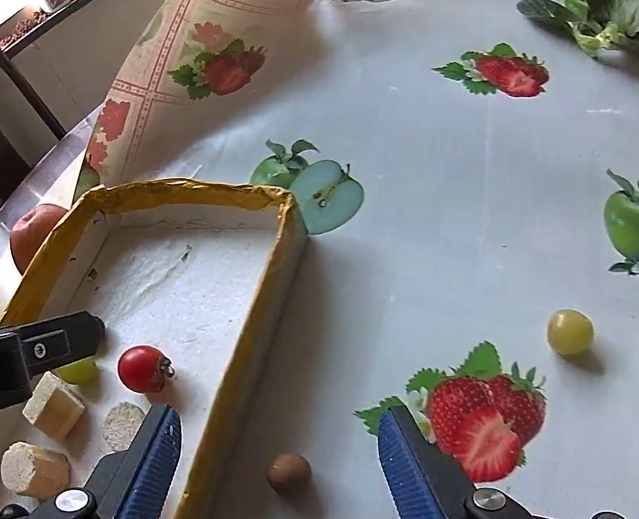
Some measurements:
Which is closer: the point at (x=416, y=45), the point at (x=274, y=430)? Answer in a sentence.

Between the point at (x=274, y=430) and the point at (x=416, y=45), the nearer to the camera turns out to be the point at (x=274, y=430).

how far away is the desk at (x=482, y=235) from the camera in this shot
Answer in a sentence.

In camera coordinates, the desk at (x=482, y=235) has a depth of 10.2 inches.

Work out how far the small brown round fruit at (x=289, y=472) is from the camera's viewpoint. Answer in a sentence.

The scene depth at the small brown round fruit at (x=289, y=472) is 7.2 inches.

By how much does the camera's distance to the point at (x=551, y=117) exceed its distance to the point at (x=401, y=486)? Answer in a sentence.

Seen from the camera, the point at (x=551, y=117) lies further off than the point at (x=401, y=486) by about 7.5 inches.

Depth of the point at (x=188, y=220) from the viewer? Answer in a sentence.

The camera sees the point at (x=188, y=220) at a depth of 12.6 inches.

